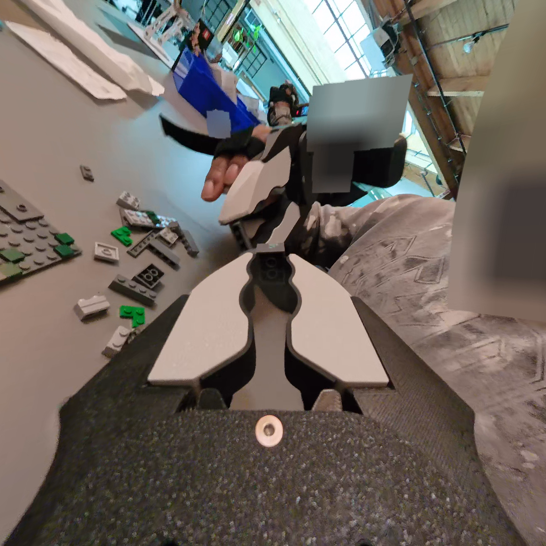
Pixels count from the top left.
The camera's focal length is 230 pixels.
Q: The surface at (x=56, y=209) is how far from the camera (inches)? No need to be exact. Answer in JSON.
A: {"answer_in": 7}
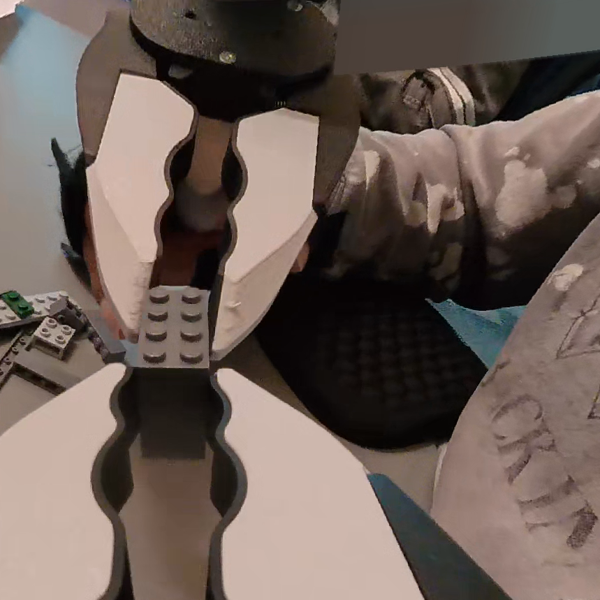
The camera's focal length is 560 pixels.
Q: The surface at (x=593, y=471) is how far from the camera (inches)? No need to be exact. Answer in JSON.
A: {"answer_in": 10}
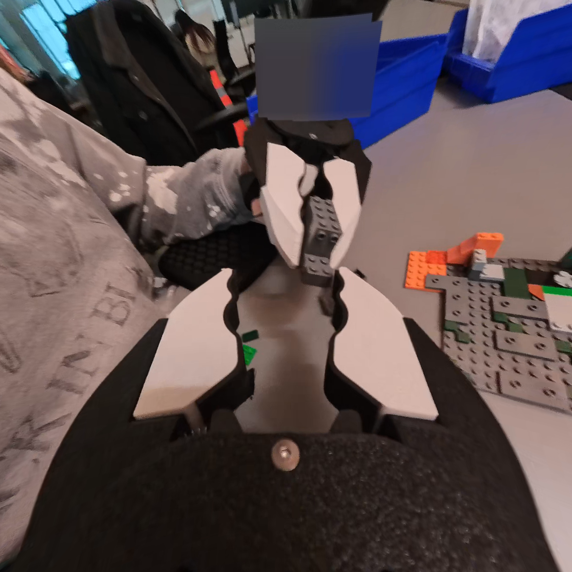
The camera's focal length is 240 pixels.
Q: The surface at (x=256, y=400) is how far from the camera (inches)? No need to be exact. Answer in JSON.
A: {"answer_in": 8}
